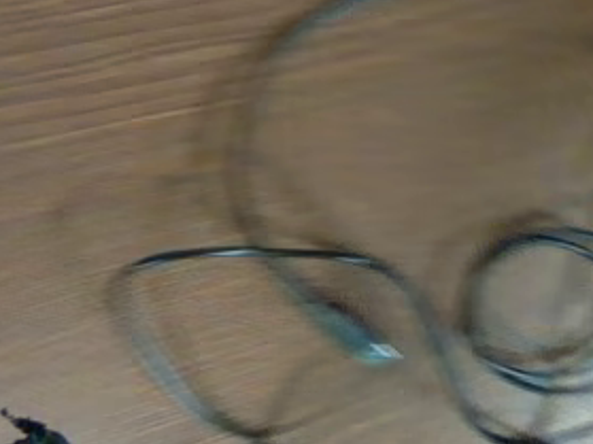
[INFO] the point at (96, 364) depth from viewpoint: 0.296 meters.
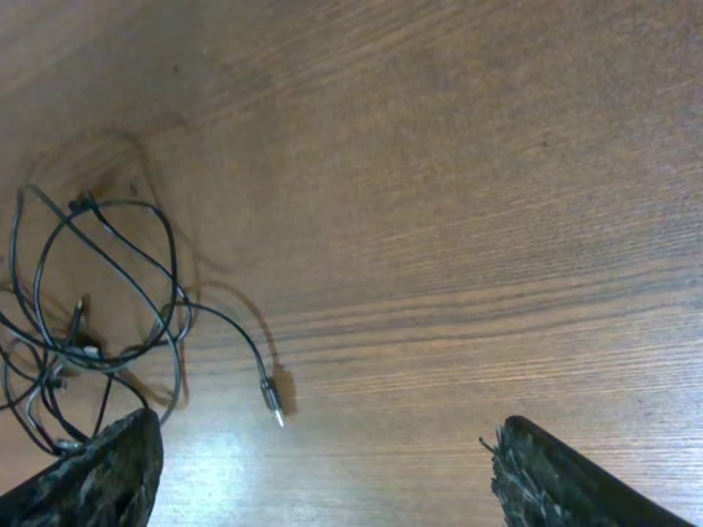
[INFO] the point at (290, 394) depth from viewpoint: 0.339 meters.
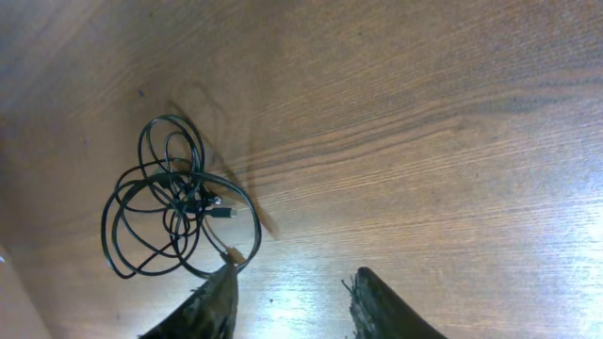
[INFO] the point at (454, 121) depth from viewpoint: 0.234 meters.
